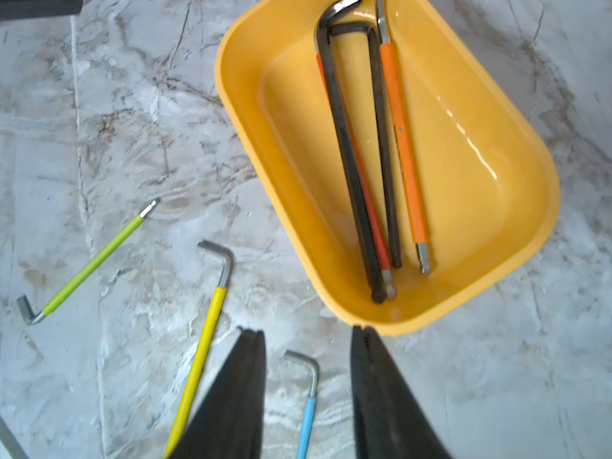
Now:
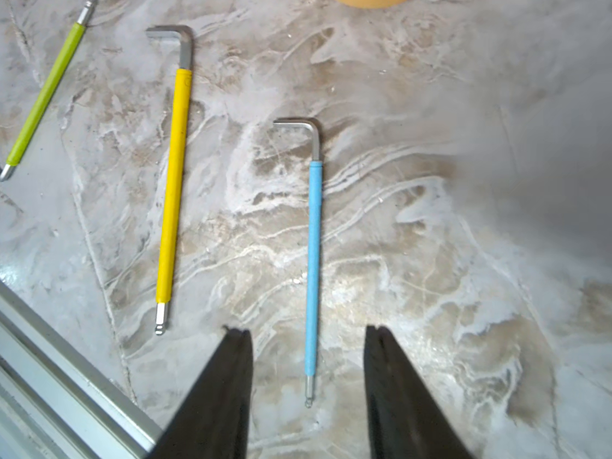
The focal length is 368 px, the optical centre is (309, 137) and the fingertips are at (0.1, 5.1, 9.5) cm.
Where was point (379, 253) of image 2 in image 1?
out of view
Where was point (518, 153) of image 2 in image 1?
[453, 435]
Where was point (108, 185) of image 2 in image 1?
[132, 359]
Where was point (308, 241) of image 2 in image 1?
out of view
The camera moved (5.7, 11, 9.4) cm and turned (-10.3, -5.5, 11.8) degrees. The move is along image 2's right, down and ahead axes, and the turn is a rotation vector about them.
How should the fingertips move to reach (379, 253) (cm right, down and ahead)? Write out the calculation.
Match in image 1: out of view, so can't triangulate
Estimated depth ~ 19.3 cm
Right of the camera ~ 3.7 cm
Down from the camera ~ 5.7 cm
Offset = (right, down, depth) - fingertips = (3.7, 5.7, 19.3) - (0.1, 5.1, 9.5) = (3.6, 0.6, 9.8) cm
Between the fingers? no
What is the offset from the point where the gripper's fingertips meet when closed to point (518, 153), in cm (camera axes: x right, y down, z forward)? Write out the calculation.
Match in image 1: (453, 435)
Lens distortion: small, but non-square pixels can throw off triangulation
Estimated depth ~ 17.2 cm
Right of the camera = (x - centre x) * depth / focal length = (518 - 309) * 17.2 / 368 = 9.8 cm
Down from the camera = (y - centre y) * depth / focal length = (153 - 137) * 17.2 / 368 = 0.7 cm
Offset = (right, down, depth) - fingertips = (9.8, 0.7, 17.2) - (0.1, 5.1, 9.5) = (9.7, -4.4, 7.7) cm
Between the fingers? no
